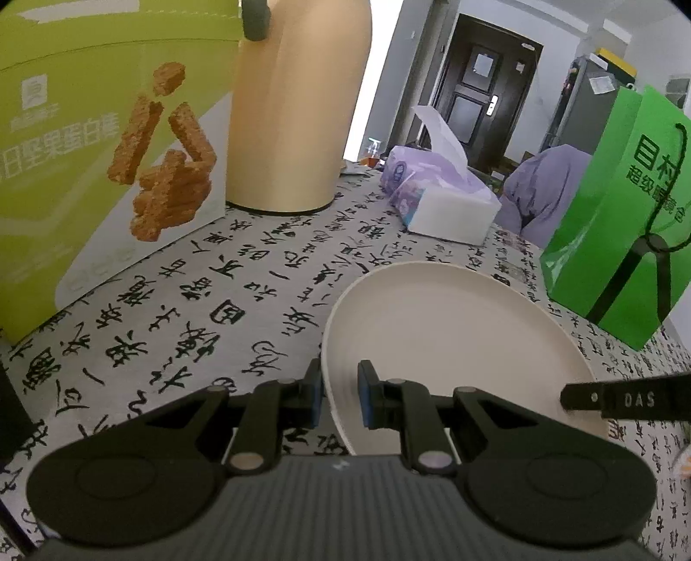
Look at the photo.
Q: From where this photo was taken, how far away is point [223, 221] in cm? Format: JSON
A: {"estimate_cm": 28.1}
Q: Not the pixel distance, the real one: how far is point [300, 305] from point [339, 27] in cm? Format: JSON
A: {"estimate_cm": 23.5}
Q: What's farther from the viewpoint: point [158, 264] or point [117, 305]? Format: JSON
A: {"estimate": "point [158, 264]"}
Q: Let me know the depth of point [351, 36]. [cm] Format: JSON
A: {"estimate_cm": 22.2}
